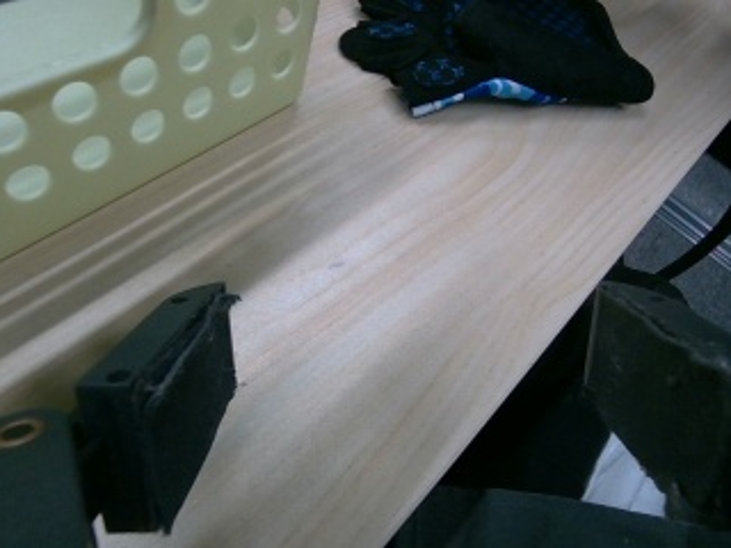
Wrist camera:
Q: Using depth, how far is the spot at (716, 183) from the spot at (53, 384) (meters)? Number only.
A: 1.360
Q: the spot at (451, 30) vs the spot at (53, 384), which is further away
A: spot at (451, 30)
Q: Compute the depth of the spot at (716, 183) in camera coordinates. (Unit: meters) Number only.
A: 1.122
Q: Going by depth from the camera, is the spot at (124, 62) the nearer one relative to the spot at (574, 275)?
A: Yes.
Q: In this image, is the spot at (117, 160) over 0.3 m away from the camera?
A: No.
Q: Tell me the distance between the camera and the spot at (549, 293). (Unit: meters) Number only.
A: 0.153
